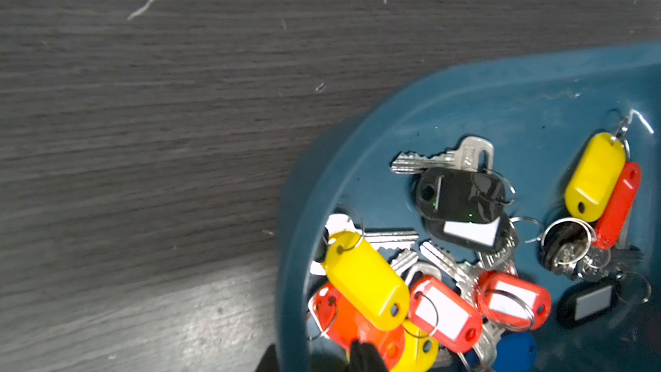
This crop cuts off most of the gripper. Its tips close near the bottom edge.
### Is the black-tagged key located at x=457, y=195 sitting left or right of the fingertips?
Compared with the jaws, the black-tagged key located at x=457, y=195 is off to the right.

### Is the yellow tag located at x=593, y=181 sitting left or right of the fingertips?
Compared with the jaws, the yellow tag located at x=593, y=181 is off to the right.

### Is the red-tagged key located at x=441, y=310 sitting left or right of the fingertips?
Compared with the jaws, the red-tagged key located at x=441, y=310 is off to the right.

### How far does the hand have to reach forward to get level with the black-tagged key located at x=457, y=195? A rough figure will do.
Along the tool axis, the black-tagged key located at x=457, y=195 sits beyond the tool tip by 5cm.

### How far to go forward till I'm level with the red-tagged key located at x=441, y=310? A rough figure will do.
Along the gripper's pointing direction, the red-tagged key located at x=441, y=310 lies ahead of the fingertips by 4cm.

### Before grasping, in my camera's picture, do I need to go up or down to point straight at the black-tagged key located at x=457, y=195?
Judging by the wrist camera, the tool tip reaches alignment with the black-tagged key located at x=457, y=195 by moving up.

